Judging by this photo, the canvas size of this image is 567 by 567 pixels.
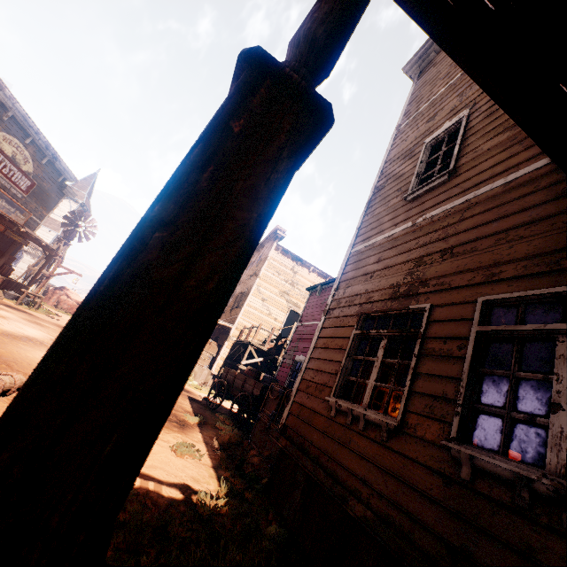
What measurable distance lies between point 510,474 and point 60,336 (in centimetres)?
281

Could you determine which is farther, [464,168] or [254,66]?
[464,168]

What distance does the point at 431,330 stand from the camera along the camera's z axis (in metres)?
3.35

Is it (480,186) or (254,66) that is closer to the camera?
(254,66)

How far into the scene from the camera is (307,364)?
5.54 m

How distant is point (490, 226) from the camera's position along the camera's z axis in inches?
132

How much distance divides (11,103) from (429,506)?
21.8 m

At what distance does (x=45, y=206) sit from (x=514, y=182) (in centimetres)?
2505

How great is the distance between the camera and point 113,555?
2301 millimetres

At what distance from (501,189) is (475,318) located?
69.8 inches

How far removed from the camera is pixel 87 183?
41875mm

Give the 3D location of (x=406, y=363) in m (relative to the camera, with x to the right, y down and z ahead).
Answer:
(1.51, 0.99, 3.49)

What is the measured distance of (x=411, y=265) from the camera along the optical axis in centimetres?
429

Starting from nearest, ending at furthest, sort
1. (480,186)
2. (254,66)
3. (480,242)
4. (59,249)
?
1. (254,66)
2. (480,242)
3. (480,186)
4. (59,249)

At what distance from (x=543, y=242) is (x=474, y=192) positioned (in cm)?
144

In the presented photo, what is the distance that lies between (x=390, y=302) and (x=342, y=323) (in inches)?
44.5

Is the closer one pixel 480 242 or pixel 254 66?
pixel 254 66

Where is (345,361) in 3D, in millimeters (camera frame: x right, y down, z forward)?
(971, 1222, 4469)

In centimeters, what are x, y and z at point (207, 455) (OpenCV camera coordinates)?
(-152, 345, 568)

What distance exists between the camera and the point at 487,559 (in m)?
1.94

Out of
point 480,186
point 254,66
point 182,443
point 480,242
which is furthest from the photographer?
point 182,443

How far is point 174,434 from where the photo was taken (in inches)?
237

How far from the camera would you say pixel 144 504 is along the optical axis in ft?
10.5
